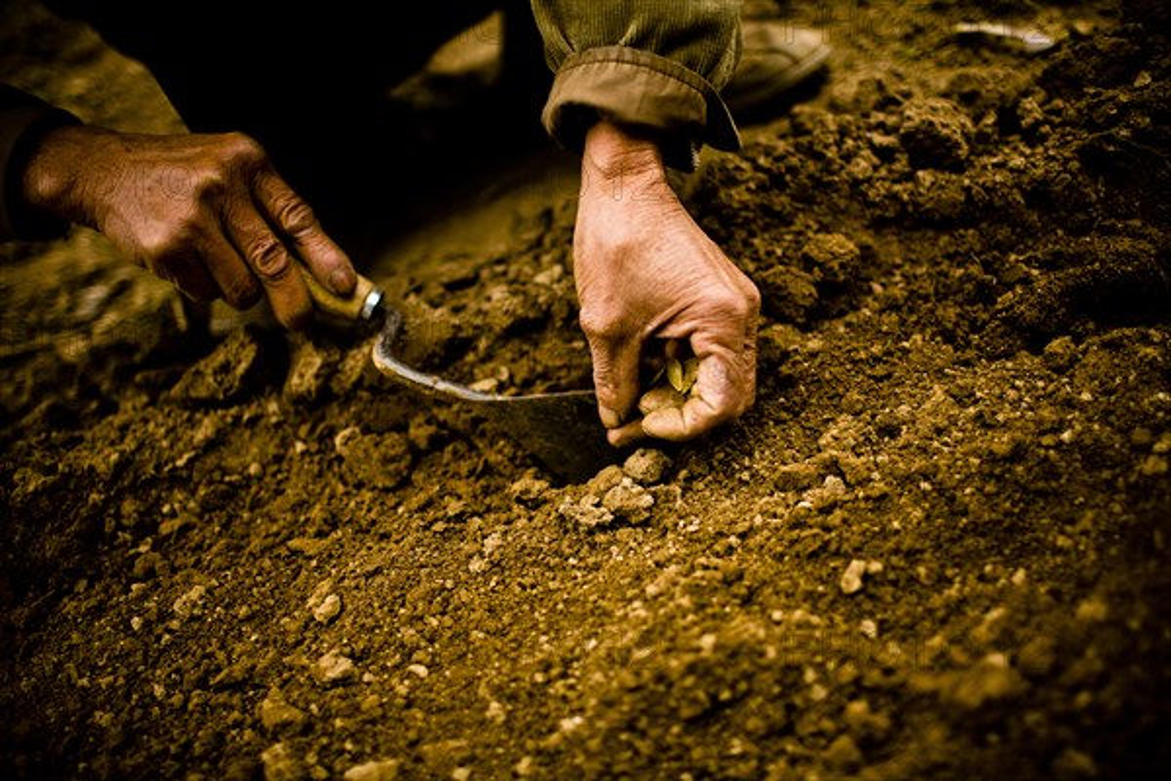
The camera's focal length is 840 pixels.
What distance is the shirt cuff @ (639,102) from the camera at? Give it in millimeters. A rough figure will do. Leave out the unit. 467
